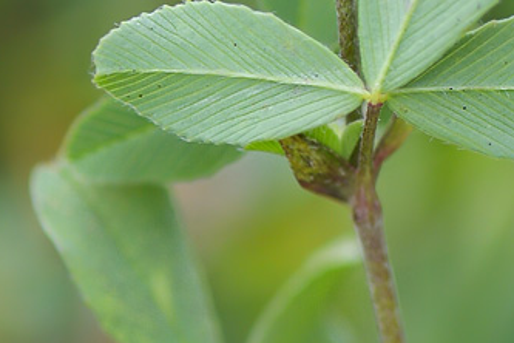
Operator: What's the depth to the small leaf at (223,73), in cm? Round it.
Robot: 16 cm.
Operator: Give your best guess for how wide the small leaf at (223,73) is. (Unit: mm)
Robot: 8 mm.
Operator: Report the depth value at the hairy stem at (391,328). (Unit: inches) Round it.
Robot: 6 in.
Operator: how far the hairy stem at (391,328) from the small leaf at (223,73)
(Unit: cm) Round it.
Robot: 2 cm.
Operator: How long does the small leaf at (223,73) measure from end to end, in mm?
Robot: 16 mm.
